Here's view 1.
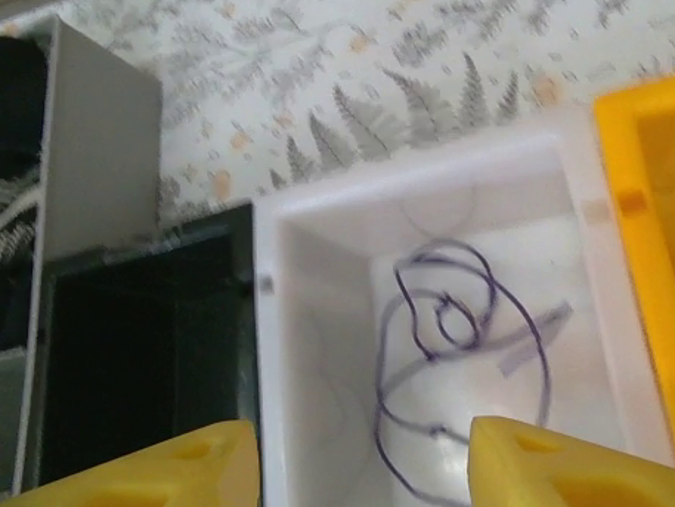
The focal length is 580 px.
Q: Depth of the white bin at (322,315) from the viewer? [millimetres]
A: 226
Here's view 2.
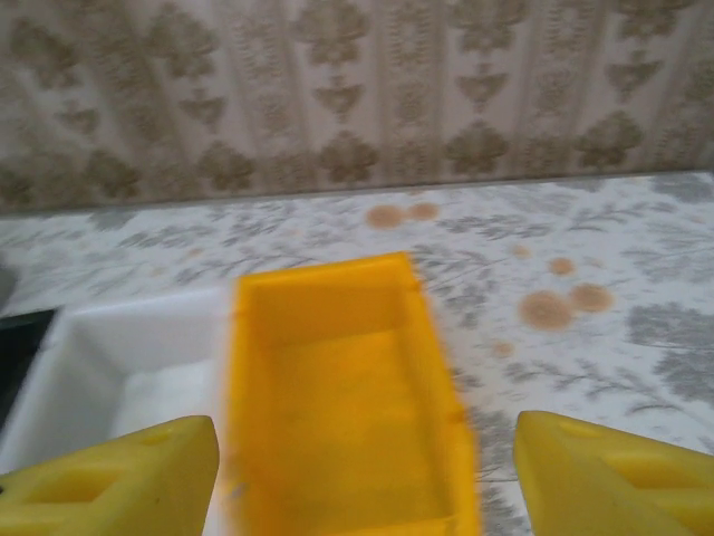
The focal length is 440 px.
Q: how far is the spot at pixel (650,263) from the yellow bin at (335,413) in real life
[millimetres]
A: 297
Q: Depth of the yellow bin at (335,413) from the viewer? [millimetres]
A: 302
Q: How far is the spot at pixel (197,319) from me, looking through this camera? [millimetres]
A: 300
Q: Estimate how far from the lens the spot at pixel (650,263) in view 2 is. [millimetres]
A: 373
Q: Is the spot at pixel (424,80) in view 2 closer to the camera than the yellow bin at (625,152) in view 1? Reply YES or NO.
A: NO.
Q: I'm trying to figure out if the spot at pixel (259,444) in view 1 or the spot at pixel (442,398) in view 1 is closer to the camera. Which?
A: spot at pixel (259,444) in view 1
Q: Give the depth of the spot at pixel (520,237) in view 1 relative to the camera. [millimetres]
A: 242
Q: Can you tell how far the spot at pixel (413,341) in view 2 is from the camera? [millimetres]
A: 282
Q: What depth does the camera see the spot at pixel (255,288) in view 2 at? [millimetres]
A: 290
